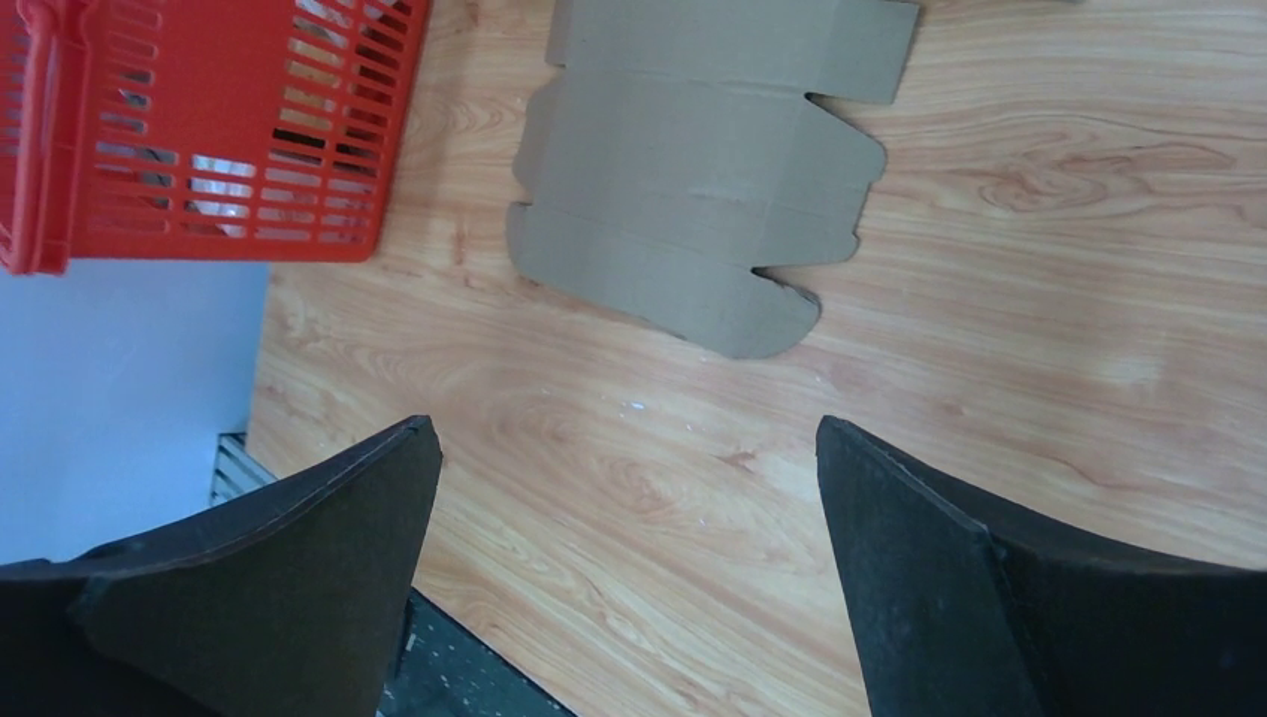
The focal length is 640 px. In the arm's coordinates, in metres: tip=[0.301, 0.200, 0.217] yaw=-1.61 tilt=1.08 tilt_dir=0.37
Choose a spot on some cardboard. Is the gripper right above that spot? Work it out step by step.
Cardboard: at (696, 178)
Spot straight below the gripper: (870, 414)
Offset right in the picture ≈ -0.090 m
Offset up in the picture ≈ 0.134 m
Picture right, in the arm's axes = (cos(yaw), sin(yaw)) = (cos(-1.61), sin(-1.61)) = (-0.039, -0.999)
Picture up, in the arm's axes = (-sin(yaw), cos(yaw)) = (0.999, -0.039)
Move = offset right × picture right + offset up × picture up = -0.090 × (-0.039, -0.999) + 0.134 × (0.999, -0.039) = (0.137, 0.085) m
New position = tip + move = (0.301, 0.200) + (0.137, 0.085) = (0.438, 0.285) m
Length of the move = √(0.137² + 0.085²) = 0.161 m
Lined up (within 0.02 m)? 0.161 ≥ 0.02, so no
